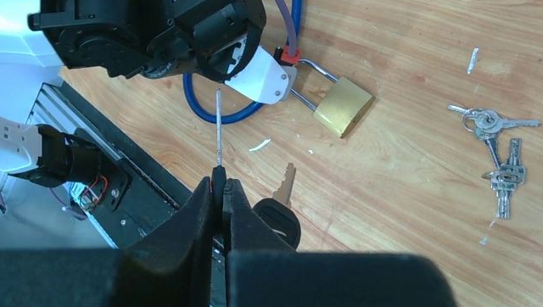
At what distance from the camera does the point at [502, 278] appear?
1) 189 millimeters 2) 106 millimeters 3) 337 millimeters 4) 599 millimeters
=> 3
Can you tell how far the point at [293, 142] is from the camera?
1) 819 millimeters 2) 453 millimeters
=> 2
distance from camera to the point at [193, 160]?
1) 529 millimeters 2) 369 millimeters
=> 1
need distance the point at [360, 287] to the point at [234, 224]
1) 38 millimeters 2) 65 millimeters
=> 2
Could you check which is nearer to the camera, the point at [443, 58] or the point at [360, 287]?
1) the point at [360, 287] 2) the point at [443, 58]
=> 1
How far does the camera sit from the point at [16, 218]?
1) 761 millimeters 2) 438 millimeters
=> 1
